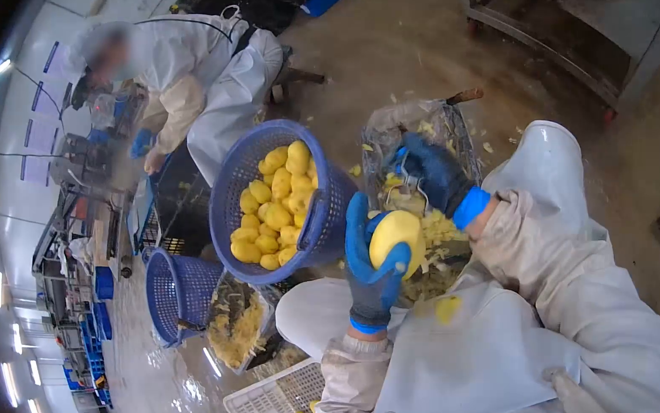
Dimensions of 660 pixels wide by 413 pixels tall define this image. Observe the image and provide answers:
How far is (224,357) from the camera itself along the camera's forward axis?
3.075 feet

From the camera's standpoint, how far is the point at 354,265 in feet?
1.047

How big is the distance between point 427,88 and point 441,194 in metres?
0.808

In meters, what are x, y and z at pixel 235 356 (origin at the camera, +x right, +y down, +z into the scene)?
(-0.430, 0.636, 0.946)

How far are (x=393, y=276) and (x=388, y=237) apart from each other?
47 mm

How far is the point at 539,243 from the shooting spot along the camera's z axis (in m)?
0.219

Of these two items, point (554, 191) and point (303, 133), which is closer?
point (554, 191)

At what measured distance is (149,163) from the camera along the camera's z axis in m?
0.821

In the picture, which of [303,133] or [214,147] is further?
[214,147]

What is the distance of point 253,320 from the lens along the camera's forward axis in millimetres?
1099

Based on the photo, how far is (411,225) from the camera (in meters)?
0.289

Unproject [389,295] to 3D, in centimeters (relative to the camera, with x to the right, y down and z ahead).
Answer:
(6.8, 10.3, 28.6)

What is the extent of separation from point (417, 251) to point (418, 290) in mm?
576

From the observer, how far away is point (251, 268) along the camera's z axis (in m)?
0.776

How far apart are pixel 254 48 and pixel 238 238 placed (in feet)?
2.173

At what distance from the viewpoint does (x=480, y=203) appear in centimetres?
28.2

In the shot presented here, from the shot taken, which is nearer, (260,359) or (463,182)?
(463,182)

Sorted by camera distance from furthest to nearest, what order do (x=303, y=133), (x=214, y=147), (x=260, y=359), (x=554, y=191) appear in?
1. (x=260, y=359)
2. (x=214, y=147)
3. (x=303, y=133)
4. (x=554, y=191)

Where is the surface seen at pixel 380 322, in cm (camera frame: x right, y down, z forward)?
(6.3, 15.0, 31.0)

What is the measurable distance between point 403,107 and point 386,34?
791 millimetres

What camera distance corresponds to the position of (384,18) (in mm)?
1101

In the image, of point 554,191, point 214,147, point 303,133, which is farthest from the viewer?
point 214,147

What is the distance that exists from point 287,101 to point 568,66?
126.2cm
